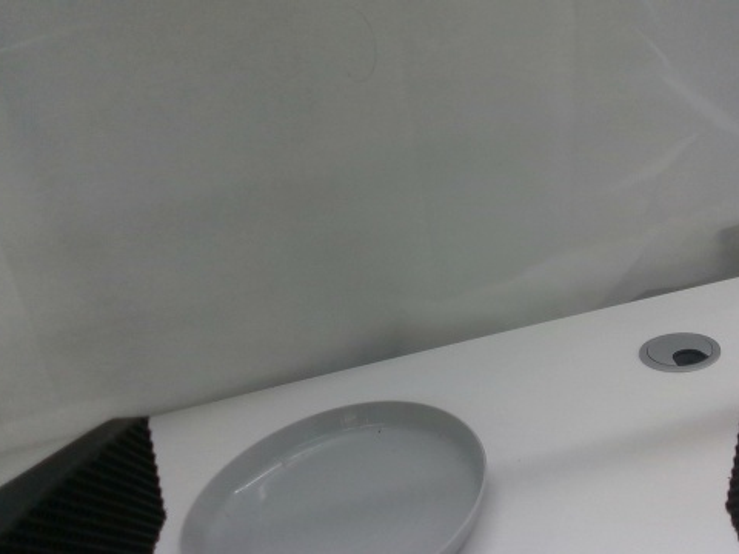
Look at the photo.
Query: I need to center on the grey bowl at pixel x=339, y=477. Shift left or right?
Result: Left, I think.
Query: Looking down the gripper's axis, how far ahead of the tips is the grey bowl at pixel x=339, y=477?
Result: Approximately 29 cm.
